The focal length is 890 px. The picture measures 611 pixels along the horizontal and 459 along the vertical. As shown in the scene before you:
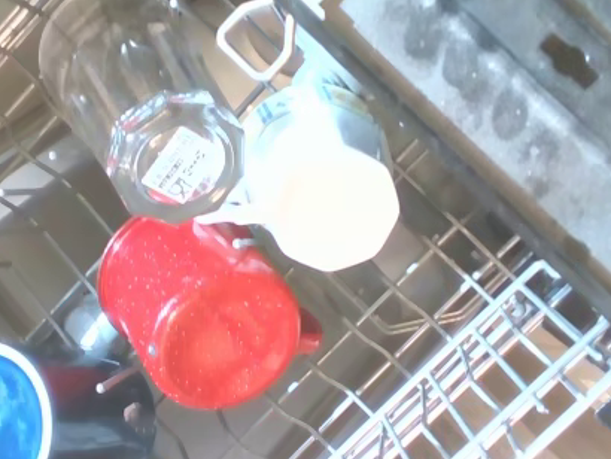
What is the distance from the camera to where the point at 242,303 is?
1.383 ft

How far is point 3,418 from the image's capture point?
43.0cm

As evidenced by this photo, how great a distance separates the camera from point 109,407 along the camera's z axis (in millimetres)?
464

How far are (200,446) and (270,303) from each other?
17.6 cm

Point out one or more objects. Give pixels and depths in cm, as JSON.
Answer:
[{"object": "red mug", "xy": [203, 313], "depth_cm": 41.6}]

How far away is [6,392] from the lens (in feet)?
1.407

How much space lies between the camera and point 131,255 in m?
0.455

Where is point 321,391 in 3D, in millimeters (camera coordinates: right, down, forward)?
(10, 100, 554)

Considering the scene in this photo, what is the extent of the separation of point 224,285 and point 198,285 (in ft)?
0.039

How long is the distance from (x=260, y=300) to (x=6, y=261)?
23.2 cm

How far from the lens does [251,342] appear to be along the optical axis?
0.431 meters

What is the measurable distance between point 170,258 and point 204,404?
0.073m

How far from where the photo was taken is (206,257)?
422 millimetres

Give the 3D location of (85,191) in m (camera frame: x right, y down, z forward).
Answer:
(-0.143, -0.025, 0.576)

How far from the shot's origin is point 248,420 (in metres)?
0.561
